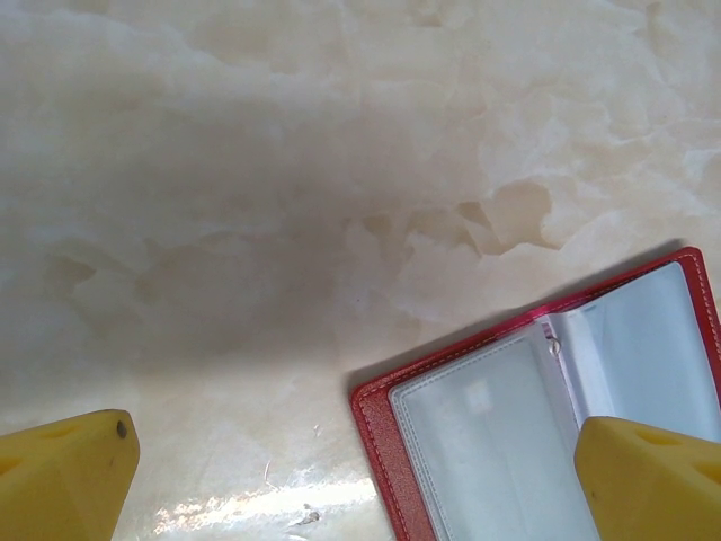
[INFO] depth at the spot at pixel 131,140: 13 cm
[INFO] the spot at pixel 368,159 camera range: 15 cm
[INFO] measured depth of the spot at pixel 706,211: 19 cm
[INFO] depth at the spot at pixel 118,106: 13 cm
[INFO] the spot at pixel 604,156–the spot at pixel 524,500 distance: 14 cm
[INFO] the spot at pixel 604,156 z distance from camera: 18 cm
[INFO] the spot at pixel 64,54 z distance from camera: 13 cm
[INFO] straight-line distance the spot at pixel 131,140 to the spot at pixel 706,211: 23 cm
